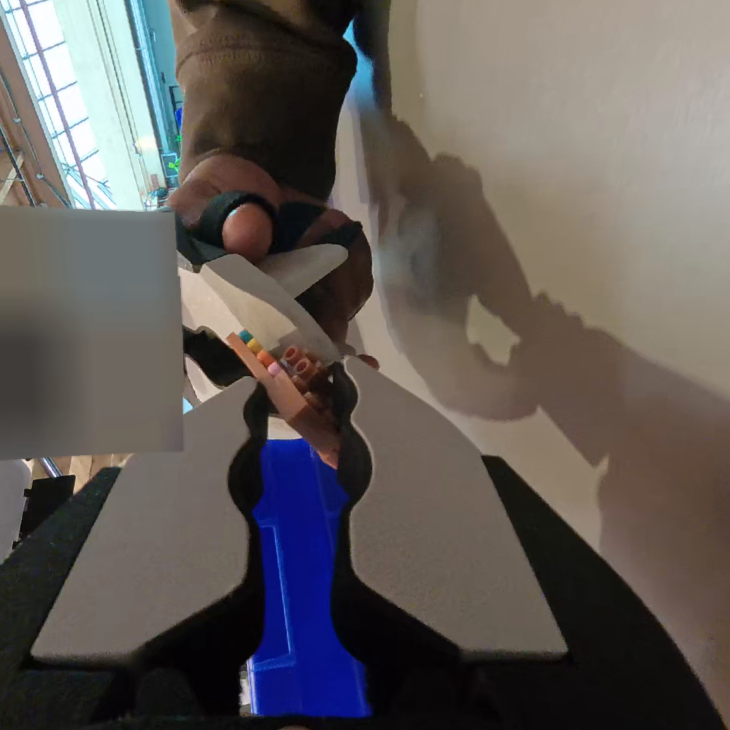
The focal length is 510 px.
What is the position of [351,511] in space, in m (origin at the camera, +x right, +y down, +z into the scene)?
(-0.003, 0.024, 0.081)

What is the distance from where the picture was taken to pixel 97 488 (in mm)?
82

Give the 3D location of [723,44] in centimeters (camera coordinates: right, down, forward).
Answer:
(5.5, -4.9, 9.3)

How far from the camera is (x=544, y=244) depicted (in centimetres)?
14.3

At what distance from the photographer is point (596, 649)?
65 millimetres

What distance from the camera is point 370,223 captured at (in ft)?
1.037

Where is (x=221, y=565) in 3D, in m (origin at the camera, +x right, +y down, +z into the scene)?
(-0.021, 0.029, 0.069)

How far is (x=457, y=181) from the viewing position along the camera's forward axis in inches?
7.57

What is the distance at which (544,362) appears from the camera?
14.8cm

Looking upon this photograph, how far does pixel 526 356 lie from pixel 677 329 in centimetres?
5.4

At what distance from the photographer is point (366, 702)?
236mm

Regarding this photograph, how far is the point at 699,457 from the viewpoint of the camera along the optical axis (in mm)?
102

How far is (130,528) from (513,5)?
0.158 metres

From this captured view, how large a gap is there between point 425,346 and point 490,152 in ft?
0.305

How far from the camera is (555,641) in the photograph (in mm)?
65
